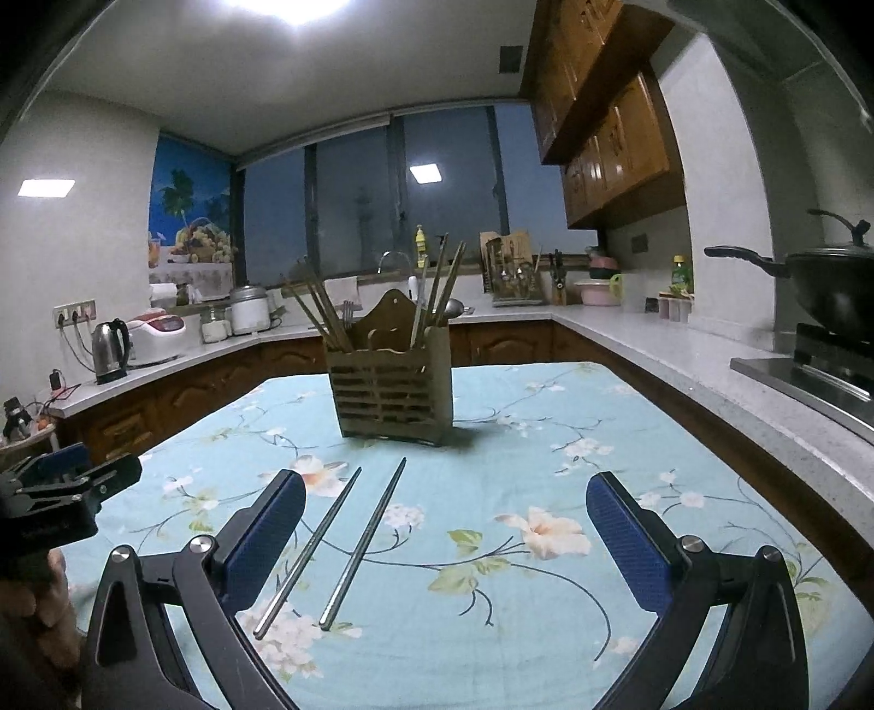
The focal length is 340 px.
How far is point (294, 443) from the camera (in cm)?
41.6
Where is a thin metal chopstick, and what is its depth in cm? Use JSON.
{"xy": [329, 615], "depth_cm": 15.9}
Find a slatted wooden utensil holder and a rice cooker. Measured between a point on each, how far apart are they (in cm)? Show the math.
Slatted wooden utensil holder: at (389, 390), depth ≈ 39.5 cm
Rice cooker: at (250, 312), depth ≈ 176.2 cm
Difference across the image ≈ 116.9 cm
Depth difference = 176.2 - 39.5 = 136.7 cm
Total distance = sqrt(difference across the image^2 + depth difference^2) = sqrt(116.9^2 + 136.7^2) = 179.9 cm
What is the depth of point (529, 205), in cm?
188.5
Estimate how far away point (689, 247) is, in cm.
98.4
